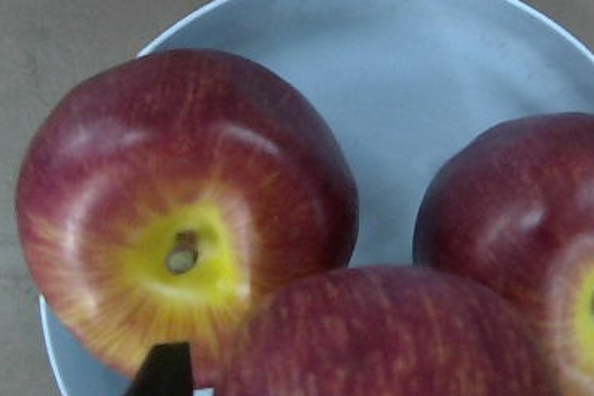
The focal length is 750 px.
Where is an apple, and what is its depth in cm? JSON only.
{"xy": [187, 184], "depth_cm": 15.4}
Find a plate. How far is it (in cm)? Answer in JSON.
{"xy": [412, 58], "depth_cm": 21.9}
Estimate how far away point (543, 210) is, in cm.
16.4
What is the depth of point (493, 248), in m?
0.167
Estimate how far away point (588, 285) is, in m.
0.164
